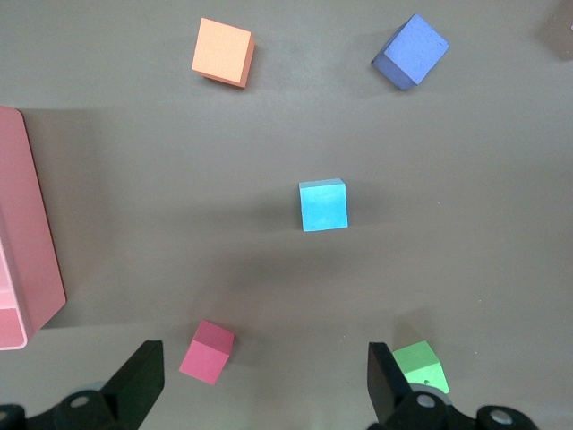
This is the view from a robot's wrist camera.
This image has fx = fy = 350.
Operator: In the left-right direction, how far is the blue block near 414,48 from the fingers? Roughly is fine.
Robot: Right 16 centimeters.
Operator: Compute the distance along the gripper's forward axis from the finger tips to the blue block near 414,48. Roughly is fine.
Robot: 28 centimeters.
